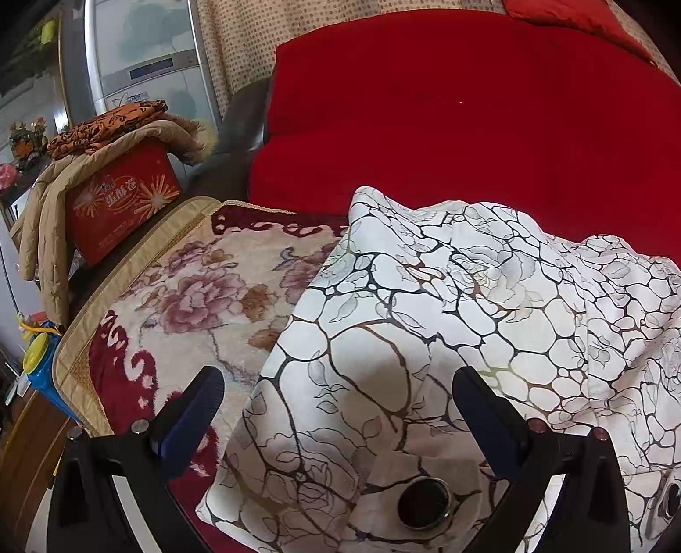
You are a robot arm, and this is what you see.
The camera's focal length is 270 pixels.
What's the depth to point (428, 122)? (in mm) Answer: around 409 mm
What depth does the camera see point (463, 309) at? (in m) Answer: around 0.18 m
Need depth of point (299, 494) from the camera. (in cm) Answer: around 9 cm
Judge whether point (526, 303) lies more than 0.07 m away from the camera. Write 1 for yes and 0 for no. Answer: 1
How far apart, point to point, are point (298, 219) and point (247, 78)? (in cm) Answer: around 83 cm
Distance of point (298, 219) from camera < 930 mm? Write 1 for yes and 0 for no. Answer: 1
